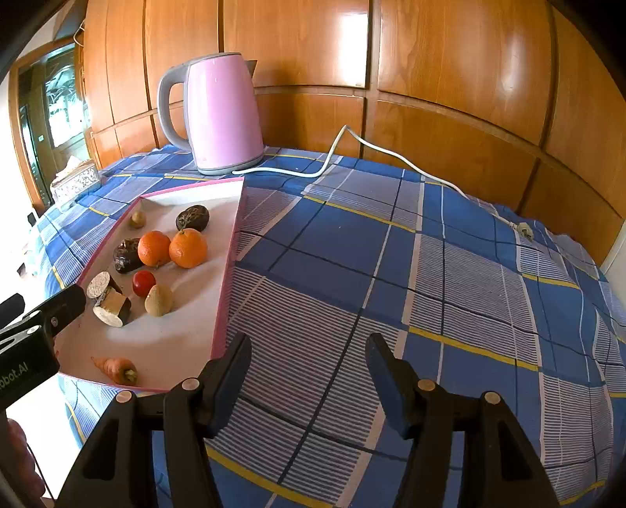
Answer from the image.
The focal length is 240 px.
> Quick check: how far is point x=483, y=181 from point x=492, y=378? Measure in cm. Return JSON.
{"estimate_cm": 42.6}
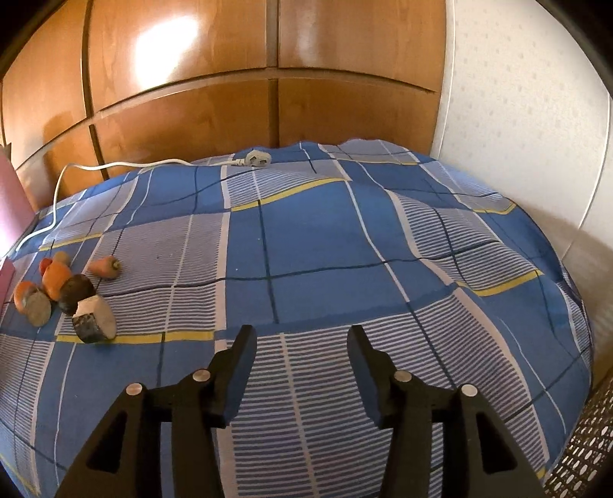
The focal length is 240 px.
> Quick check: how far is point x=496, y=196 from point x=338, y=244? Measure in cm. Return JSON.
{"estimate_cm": 36.0}
